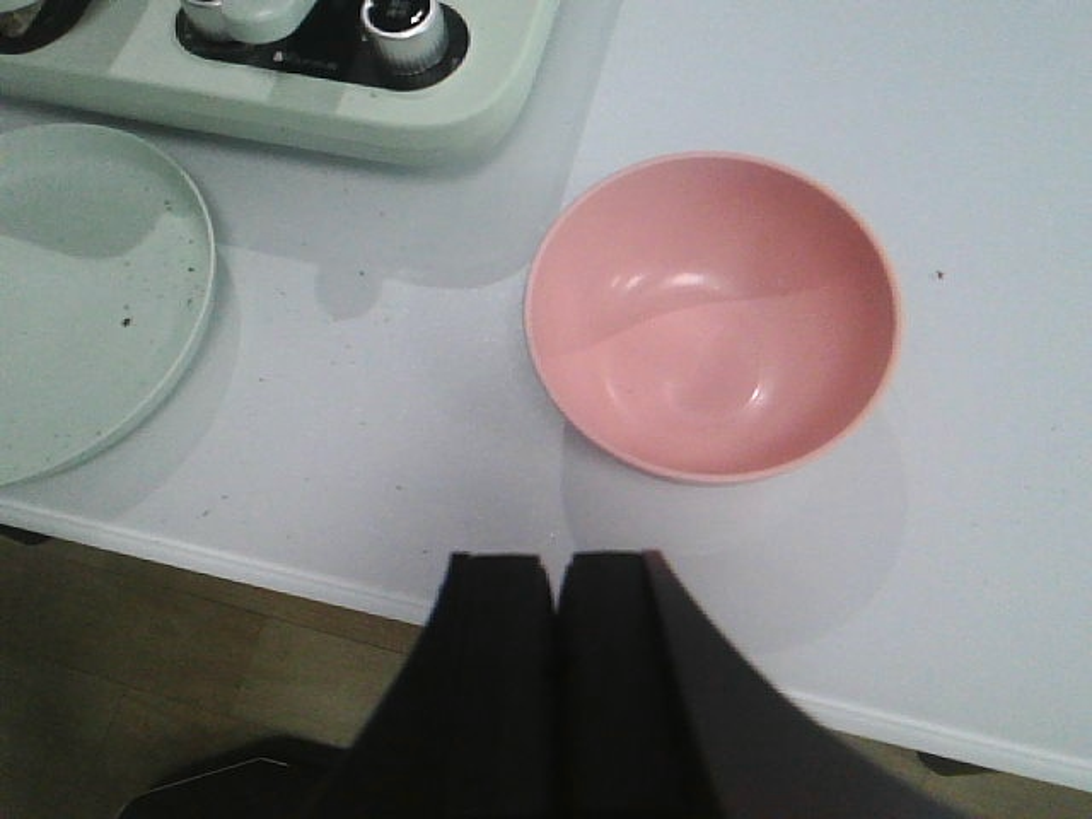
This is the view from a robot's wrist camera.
In reality, the pink bowl at (710, 316) is 13.6 centimetres wide.
